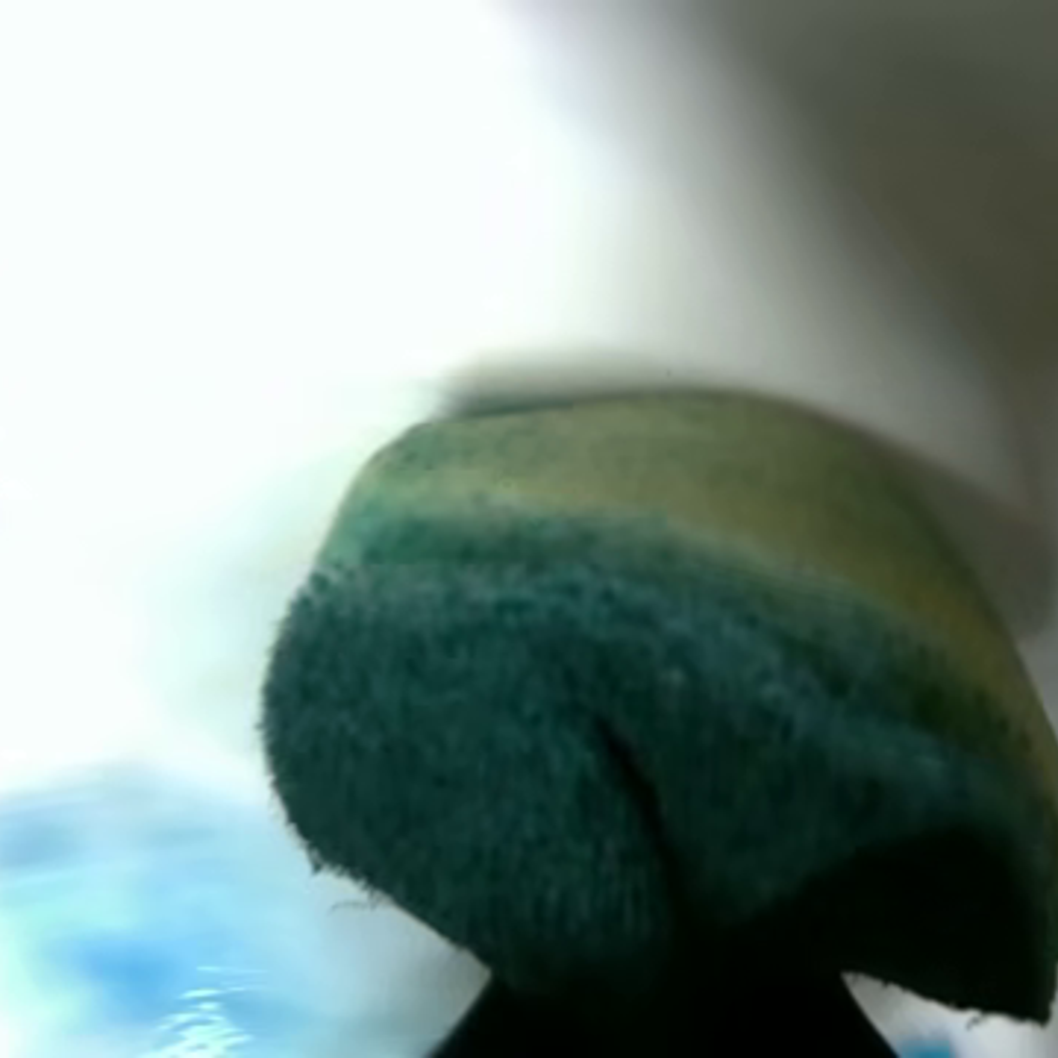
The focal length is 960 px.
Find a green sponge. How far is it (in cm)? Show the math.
Pixel: (656, 736)
Edges: (678, 979), (689, 394)
Apparent size = √((689 - 678)² + (979 - 394)²) = 585 px
Physical size ≈ 4.3 cm
Distance = focal length × physical size / apparent size = 960 × 4.3 / 585 = 7.1 cm
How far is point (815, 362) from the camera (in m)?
0.075
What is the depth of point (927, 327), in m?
0.075
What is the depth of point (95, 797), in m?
0.079
